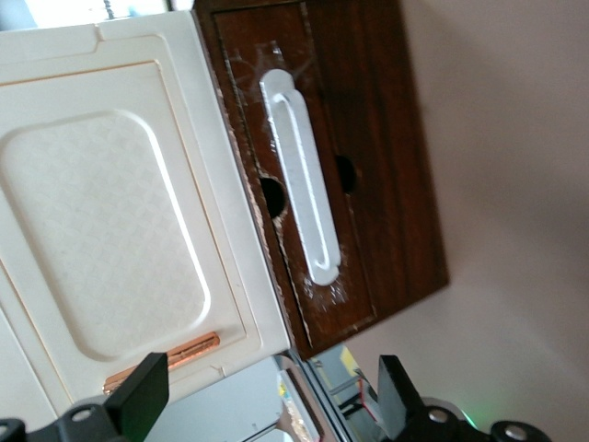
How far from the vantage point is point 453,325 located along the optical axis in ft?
1.55

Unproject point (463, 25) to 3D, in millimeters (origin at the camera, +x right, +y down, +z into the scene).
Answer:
(147, -177, 313)

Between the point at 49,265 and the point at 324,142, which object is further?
the point at 324,142

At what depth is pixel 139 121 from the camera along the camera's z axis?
30.2 cm

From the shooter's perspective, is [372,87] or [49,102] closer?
[49,102]

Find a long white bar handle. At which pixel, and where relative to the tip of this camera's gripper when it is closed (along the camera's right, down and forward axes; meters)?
(299, 206), offset (0.014, -0.071, 0.180)

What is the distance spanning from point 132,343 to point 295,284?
0.16 m

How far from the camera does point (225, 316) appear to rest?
354 millimetres

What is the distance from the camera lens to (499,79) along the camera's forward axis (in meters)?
0.30

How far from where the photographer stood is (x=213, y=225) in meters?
0.34

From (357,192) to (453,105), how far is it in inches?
5.00

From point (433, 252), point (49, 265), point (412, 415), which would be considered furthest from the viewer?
point (433, 252)

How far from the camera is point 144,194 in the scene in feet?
1.02

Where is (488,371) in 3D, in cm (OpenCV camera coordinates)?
(23.9, 18.1, 44.3)

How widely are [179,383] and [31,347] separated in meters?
0.13

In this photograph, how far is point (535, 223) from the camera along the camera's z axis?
318 millimetres

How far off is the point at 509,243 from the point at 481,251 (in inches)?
1.51

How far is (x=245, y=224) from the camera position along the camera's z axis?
13.73 inches
